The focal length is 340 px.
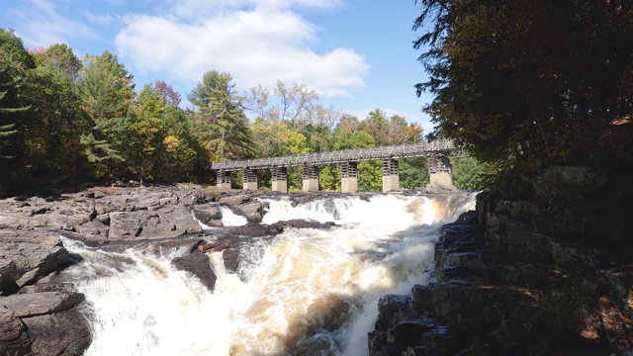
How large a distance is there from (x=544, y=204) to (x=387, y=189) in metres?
30.9

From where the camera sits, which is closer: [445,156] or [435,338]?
[435,338]

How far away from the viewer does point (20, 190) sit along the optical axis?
85.1 ft

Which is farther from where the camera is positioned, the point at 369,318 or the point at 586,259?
the point at 369,318

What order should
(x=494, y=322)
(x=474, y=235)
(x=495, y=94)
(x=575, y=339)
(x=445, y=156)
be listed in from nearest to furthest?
1. (x=575, y=339)
2. (x=494, y=322)
3. (x=495, y=94)
4. (x=474, y=235)
5. (x=445, y=156)

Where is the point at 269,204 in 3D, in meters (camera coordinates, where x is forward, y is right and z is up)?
(28.42, -3.95, -2.21)

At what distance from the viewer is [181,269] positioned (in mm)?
13930

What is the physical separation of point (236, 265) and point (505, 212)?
10.5 metres

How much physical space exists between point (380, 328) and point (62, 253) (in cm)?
1211

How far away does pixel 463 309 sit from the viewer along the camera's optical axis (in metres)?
6.98

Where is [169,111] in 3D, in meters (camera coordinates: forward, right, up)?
(53.34, -23.19, 10.54)

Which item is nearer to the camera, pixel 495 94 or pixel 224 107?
pixel 495 94

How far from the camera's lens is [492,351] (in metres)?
5.30

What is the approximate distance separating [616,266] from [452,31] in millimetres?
8415

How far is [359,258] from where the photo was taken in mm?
13938

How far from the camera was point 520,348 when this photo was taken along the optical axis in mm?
5266

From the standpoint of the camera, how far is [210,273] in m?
13.9

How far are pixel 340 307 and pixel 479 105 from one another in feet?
26.0

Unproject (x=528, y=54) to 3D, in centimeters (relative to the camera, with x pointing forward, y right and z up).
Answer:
(776, 487, 283)

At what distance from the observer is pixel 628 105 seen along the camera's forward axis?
7.14 m

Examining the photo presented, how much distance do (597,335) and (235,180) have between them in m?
55.9

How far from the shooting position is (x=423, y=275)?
38.1 feet

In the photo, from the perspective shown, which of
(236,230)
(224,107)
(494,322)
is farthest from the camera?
(224,107)
